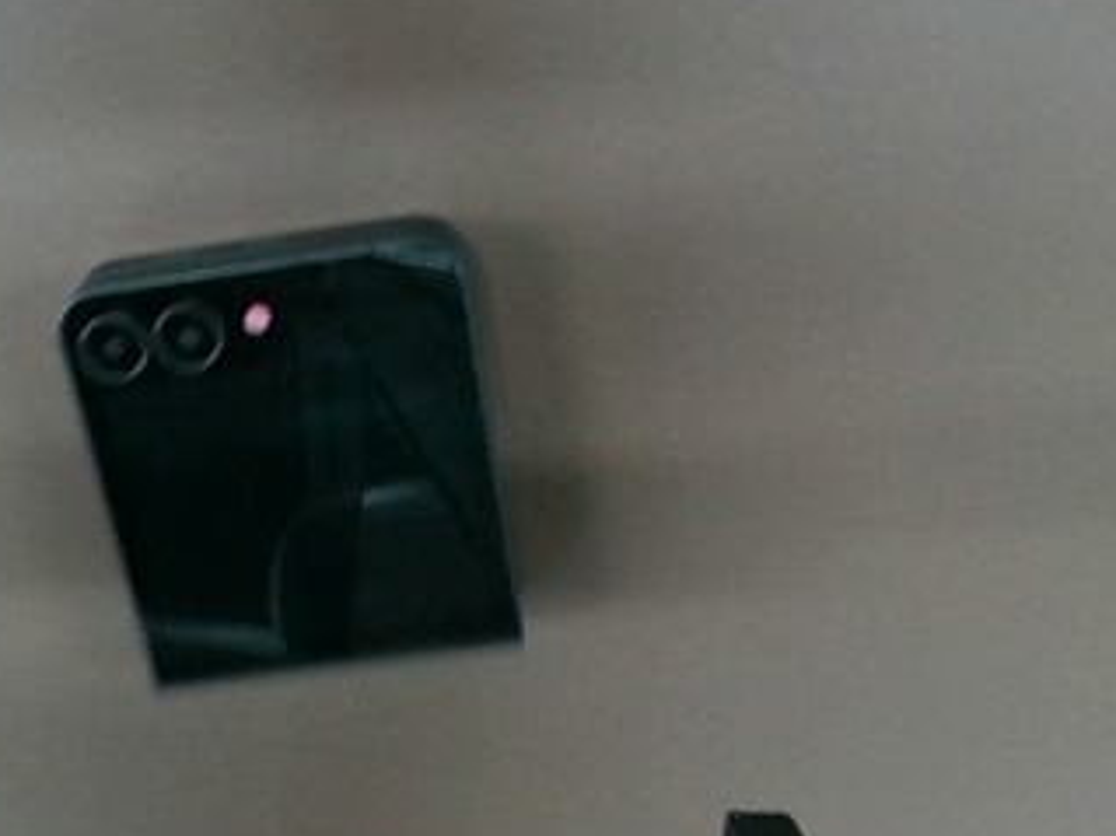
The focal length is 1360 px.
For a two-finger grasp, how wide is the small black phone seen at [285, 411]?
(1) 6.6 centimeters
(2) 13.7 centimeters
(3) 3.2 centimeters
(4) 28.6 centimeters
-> 1
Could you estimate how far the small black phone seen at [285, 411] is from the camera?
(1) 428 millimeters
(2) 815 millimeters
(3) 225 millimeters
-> 3
